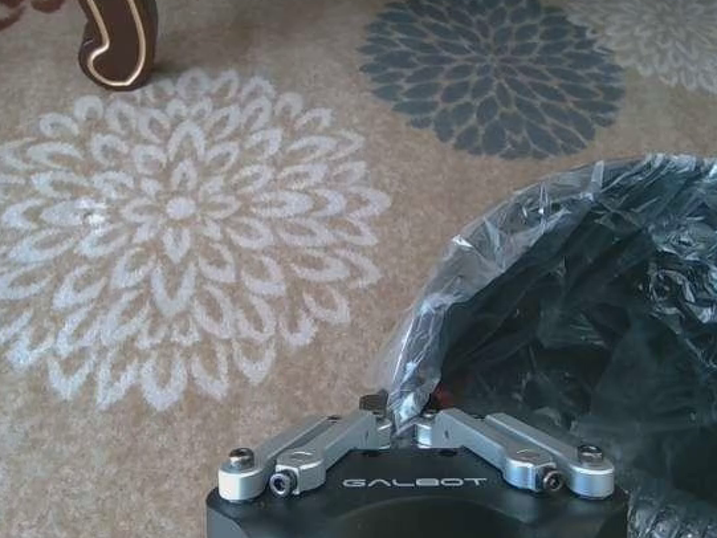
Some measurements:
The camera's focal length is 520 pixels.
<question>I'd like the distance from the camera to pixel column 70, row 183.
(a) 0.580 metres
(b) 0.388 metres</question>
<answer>(a) 0.580 metres</answer>
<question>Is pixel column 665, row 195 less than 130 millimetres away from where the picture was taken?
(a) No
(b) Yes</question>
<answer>(a) No</answer>
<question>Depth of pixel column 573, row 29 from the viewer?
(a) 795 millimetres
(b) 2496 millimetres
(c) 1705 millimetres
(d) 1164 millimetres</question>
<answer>(a) 795 millimetres</answer>
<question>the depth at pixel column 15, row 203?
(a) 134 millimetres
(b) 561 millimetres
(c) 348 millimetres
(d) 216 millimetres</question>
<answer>(b) 561 millimetres</answer>
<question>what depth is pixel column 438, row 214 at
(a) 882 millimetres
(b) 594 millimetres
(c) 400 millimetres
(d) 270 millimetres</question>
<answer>(b) 594 millimetres</answer>
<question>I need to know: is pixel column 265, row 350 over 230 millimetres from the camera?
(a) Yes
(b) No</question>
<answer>(a) Yes</answer>
